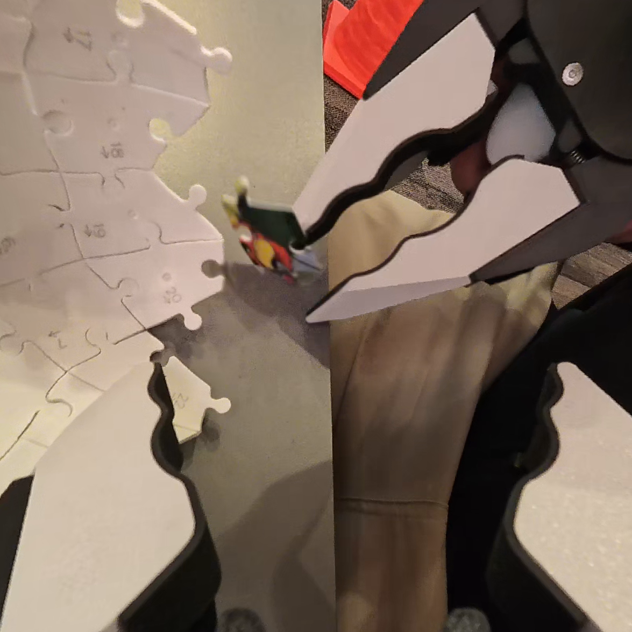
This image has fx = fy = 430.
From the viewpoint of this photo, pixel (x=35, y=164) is 0.121 m away.
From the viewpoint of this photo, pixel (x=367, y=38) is 1.384 m away.
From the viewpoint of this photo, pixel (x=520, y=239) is 0.145 m away.
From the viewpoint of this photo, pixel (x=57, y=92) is 0.116 m away.
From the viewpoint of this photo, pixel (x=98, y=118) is 0.123 m away.
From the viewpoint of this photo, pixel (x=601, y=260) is 1.979 m away.
